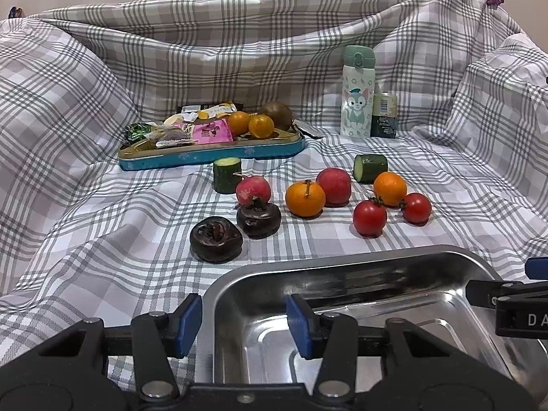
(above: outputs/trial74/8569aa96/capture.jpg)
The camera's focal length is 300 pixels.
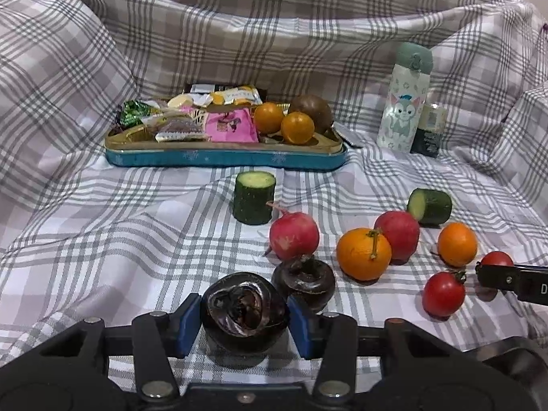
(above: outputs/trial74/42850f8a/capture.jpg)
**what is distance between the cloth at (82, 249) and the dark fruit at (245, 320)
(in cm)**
13.3 cm

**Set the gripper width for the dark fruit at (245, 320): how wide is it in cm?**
4.0 cm

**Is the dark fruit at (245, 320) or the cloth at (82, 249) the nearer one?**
the dark fruit

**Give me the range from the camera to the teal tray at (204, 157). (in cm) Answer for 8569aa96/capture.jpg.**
43.9 cm

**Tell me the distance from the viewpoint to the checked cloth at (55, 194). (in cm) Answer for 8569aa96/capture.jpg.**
36.5 cm

